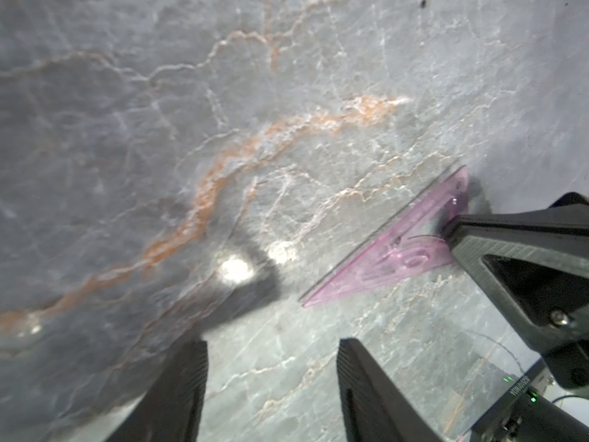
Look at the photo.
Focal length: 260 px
left-right and up-down from the gripper axis to the pink triangle ruler:
76 millimeters right / 2 millimeters up
tool tip to the pink triangle ruler along axis:
55 millimeters
